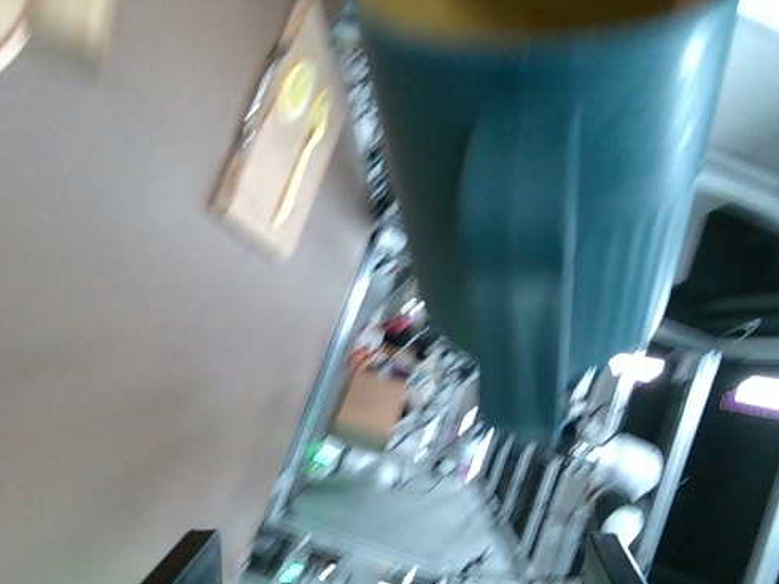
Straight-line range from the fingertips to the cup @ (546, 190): 9.9 cm.
